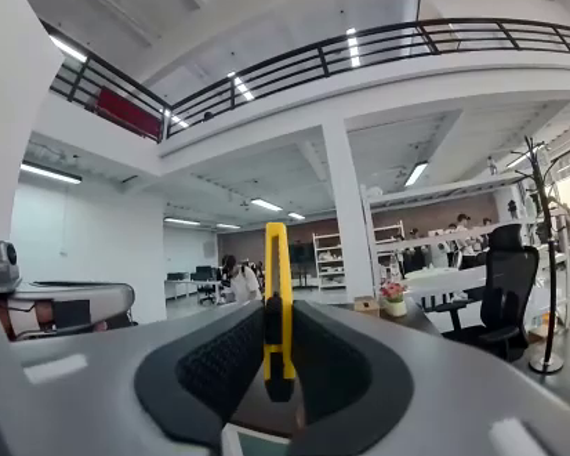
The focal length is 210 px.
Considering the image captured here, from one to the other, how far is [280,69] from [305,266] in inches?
186.40

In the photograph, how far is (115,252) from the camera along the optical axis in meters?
2.83

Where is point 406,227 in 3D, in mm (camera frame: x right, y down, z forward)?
(3011, 28, 4739)

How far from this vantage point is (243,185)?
3836mm

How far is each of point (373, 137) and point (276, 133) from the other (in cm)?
139.8

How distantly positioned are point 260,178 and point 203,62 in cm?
358.4

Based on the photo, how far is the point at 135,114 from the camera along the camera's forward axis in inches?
90.17

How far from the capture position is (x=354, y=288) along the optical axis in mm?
1569

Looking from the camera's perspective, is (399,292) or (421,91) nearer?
(399,292)

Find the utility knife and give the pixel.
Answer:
(276, 308)

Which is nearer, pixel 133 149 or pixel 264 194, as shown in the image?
pixel 133 149

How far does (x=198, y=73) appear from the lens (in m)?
4.16

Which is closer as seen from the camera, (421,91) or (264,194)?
(421,91)

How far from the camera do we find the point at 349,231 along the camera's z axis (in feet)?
5.25

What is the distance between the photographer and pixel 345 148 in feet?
5.35

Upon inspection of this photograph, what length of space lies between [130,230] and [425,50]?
5.04m

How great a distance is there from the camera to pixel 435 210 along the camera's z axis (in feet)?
14.68

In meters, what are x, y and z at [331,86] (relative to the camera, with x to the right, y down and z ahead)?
(0.429, -1.264, 1.590)
